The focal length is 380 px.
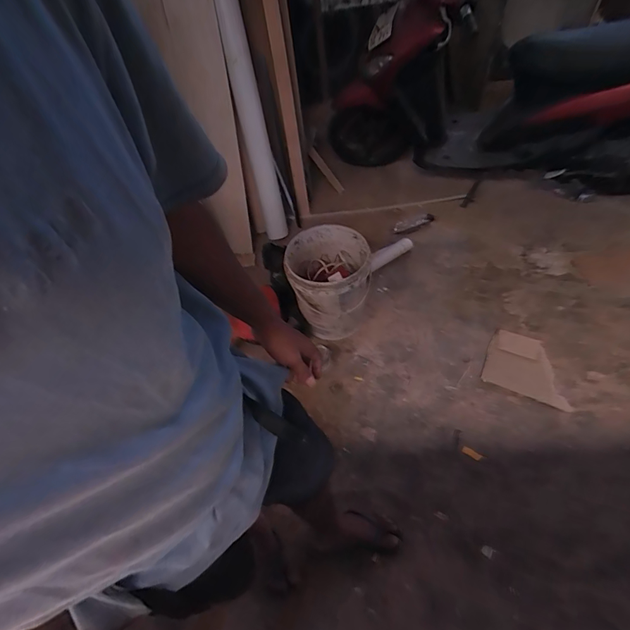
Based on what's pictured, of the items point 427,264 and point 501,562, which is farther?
point 427,264

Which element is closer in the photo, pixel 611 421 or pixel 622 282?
pixel 611 421

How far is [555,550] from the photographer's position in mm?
1032

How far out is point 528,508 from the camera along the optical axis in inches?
43.34

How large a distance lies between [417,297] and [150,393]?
151.8 cm

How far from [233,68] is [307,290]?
103.7 cm

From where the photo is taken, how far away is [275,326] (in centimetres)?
57.8

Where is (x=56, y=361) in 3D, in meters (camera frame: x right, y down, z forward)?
(-0.124, 0.022, 0.185)

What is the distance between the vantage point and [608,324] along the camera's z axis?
147.0cm

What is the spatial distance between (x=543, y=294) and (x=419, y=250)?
1.824 feet

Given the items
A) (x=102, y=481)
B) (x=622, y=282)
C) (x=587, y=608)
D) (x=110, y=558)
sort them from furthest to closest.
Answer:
1. (x=622, y=282)
2. (x=587, y=608)
3. (x=110, y=558)
4. (x=102, y=481)

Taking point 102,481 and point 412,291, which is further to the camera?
point 412,291

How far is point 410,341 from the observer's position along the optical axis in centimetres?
154.4

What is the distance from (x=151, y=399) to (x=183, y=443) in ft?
0.21

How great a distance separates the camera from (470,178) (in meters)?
2.17

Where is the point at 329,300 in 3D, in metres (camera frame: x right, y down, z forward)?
(0.054, -0.051, 1.389)

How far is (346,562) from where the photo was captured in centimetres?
110.4

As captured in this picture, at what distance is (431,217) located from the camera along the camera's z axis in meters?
1.88

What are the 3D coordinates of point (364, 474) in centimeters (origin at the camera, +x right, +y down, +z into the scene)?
(15.8, 51.4, 124.1)

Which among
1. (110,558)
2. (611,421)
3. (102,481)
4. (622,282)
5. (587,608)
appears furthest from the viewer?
(622,282)

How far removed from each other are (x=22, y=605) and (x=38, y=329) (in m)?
0.17

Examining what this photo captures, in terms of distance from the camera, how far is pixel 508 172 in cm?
189.1

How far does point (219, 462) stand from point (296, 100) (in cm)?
184.7
